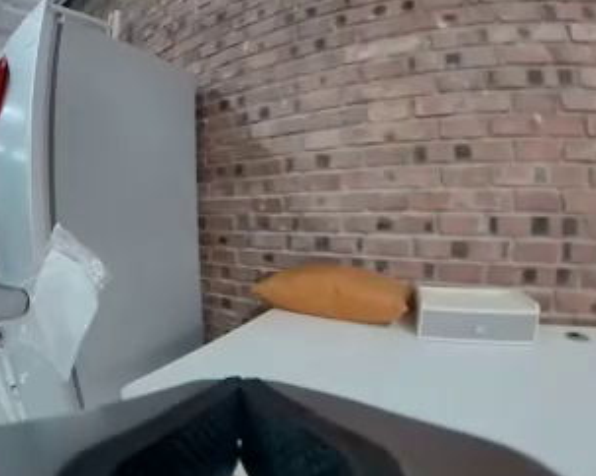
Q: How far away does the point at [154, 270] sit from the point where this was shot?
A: Around 796 mm.
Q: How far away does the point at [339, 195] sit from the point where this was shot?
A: Around 826 mm.
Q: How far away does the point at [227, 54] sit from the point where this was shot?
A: Around 922 mm.
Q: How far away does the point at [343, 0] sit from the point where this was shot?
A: Around 746 mm.
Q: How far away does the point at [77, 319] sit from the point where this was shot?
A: Around 186 mm.
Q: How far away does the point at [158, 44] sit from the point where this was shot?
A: Around 1059 mm.
